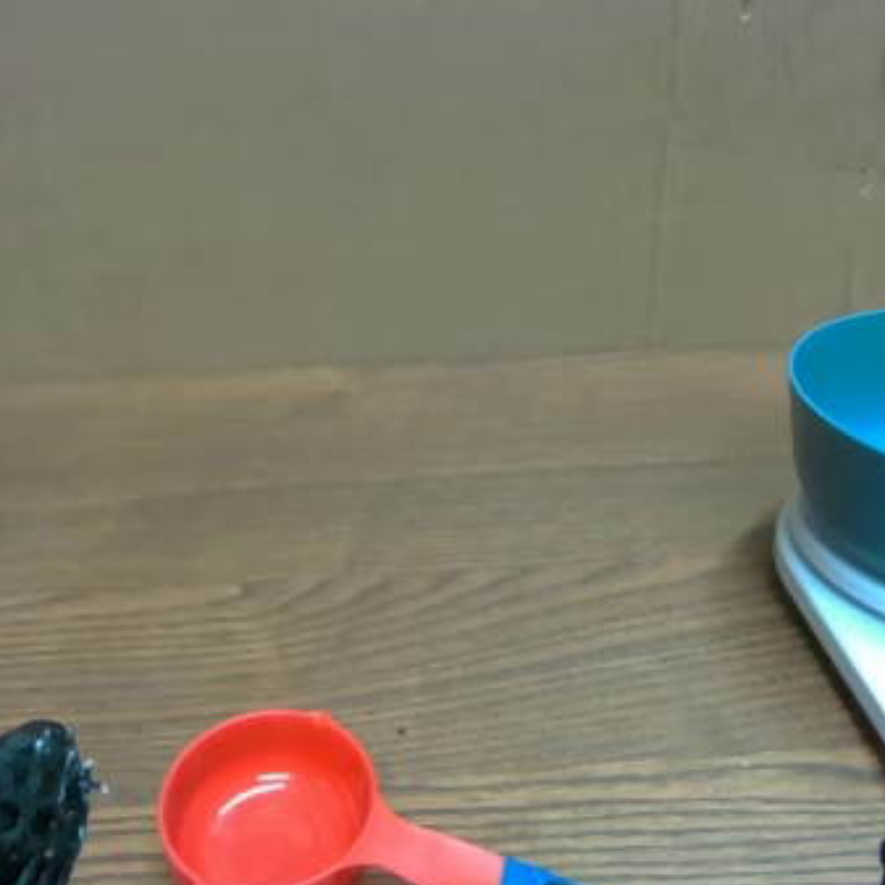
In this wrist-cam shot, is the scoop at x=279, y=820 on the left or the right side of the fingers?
Left.
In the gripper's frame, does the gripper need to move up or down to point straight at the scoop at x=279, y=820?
It's down in the gripper's frame.
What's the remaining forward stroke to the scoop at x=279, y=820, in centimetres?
Looks like 12.2 centimetres.
